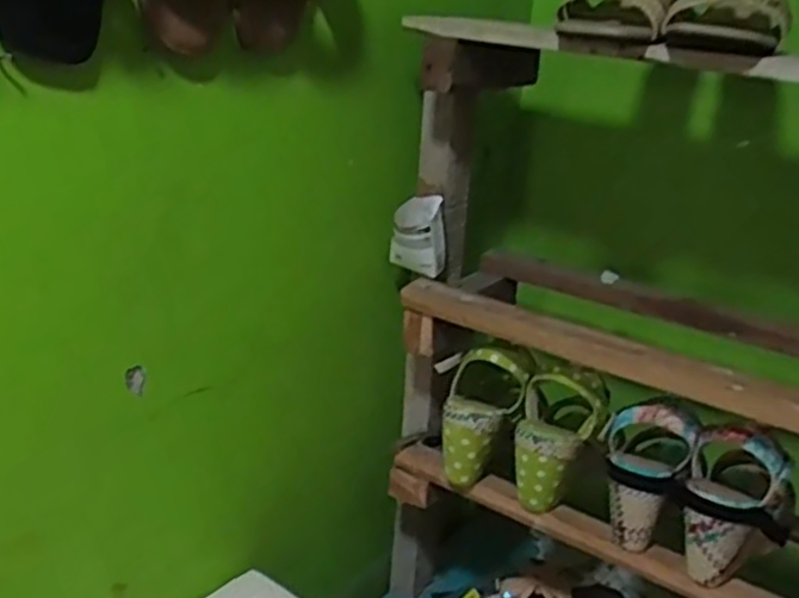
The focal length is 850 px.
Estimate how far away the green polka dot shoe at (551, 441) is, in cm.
84.2
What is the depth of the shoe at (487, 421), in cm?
89.5
